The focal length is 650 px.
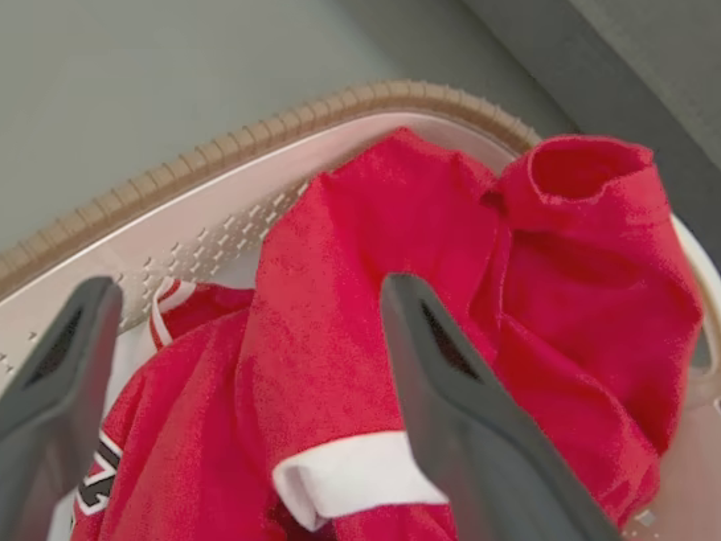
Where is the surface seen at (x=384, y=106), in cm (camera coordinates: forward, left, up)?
(26.1, -0.9, 6.5)

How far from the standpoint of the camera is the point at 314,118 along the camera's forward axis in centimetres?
24.3

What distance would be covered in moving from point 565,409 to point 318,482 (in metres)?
0.112

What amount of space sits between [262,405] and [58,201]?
206 mm

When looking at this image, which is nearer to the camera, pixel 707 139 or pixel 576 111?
pixel 707 139

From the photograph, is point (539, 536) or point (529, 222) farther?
point (529, 222)

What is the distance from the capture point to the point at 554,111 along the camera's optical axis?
47.4cm

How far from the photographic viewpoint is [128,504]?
8.12 inches

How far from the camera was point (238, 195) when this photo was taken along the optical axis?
0.836 ft

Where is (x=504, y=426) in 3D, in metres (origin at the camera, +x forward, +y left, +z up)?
(0.080, -0.016, -0.018)

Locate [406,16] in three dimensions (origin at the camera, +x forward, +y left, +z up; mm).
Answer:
(479, -34, 186)

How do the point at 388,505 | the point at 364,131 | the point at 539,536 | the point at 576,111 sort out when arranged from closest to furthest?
the point at 539,536, the point at 388,505, the point at 364,131, the point at 576,111

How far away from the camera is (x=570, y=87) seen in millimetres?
427

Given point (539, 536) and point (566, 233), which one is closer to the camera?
point (539, 536)

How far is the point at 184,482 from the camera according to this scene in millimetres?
201

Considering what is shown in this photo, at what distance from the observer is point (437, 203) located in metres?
0.254

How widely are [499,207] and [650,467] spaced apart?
114 mm

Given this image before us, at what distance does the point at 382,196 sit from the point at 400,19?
268mm

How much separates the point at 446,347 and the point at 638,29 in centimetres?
32.8

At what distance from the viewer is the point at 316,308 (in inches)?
8.71

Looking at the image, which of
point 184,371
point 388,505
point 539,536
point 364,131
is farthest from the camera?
point 364,131

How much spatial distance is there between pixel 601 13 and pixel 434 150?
0.175m

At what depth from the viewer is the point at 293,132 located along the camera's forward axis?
9.51 inches
